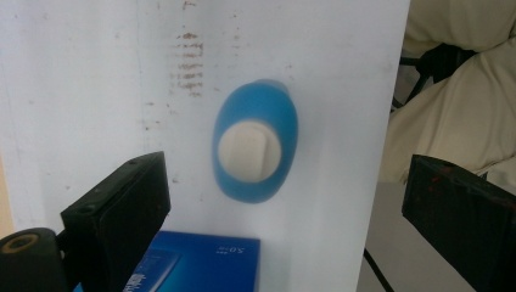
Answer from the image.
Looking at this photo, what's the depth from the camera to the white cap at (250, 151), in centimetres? 12.5 centimetres
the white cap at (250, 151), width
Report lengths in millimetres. 31 millimetres
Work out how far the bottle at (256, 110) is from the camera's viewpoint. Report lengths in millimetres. 148 millimetres
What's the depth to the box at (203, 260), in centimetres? 30.2 centimetres
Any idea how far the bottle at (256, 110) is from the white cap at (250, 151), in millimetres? 32 millimetres
